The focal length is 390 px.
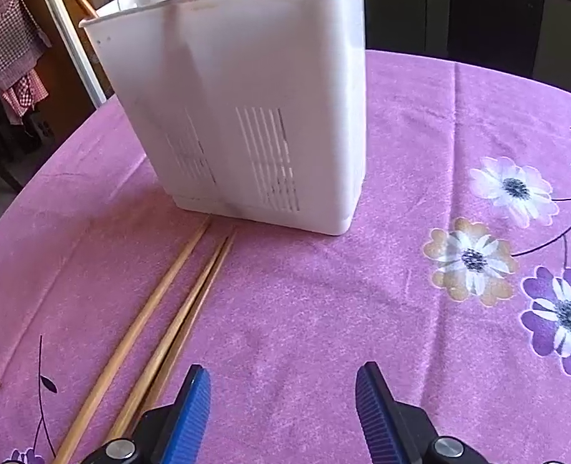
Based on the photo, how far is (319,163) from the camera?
0.198 meters

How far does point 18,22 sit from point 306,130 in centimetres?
131.3

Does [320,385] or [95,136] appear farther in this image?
[95,136]

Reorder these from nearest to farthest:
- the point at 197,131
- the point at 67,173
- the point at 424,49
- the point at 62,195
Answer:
the point at 197,131 → the point at 62,195 → the point at 67,173 → the point at 424,49

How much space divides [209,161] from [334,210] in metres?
0.079

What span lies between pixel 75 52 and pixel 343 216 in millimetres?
1237

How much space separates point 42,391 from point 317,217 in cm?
21.3

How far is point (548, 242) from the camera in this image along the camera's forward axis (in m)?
0.218

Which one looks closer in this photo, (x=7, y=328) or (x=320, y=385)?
(x=320, y=385)

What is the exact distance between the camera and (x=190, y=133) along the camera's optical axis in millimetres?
210

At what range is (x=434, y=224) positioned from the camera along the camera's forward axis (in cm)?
24.1

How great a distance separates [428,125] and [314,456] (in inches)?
10.89

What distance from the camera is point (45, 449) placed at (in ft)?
0.566

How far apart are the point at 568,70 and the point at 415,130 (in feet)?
2.219

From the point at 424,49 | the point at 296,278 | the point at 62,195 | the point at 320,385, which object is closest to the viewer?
the point at 320,385

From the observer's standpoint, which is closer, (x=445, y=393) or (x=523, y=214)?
(x=445, y=393)

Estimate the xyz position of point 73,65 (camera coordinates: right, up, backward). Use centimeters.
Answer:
(-69.9, 58.9, -107.2)

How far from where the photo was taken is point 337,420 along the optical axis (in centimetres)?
17.1

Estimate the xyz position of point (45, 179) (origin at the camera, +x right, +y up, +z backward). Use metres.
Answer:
(-0.259, 0.065, -0.358)

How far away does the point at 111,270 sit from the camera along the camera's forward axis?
0.256 meters

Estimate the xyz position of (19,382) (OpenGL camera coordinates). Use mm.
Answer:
(-185, -98, -205)

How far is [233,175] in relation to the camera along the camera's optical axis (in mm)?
229

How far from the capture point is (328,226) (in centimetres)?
23.7
